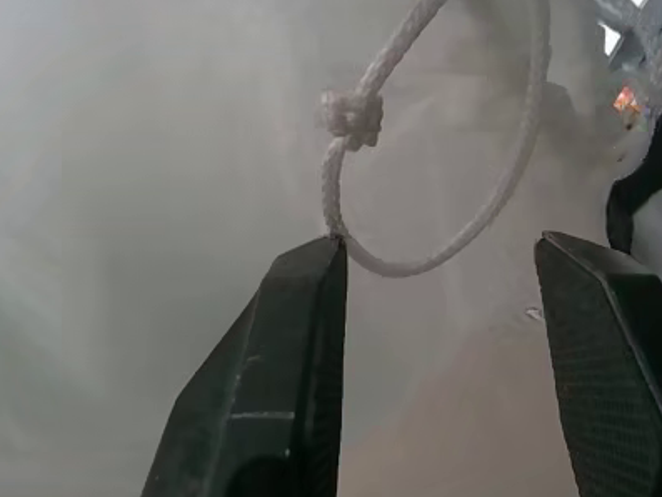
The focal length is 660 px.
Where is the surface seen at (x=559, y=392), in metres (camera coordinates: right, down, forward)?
(0.033, 0.021, 0.093)

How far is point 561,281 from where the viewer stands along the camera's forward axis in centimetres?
9.0

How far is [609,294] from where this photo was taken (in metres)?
0.073

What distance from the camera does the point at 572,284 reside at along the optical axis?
8.5 cm

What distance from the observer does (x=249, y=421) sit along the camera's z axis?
0.208ft

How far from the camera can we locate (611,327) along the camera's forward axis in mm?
71

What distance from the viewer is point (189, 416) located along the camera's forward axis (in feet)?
0.220

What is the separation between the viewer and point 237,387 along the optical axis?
2.60 inches

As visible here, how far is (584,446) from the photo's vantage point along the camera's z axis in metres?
0.078

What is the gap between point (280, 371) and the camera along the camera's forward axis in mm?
67
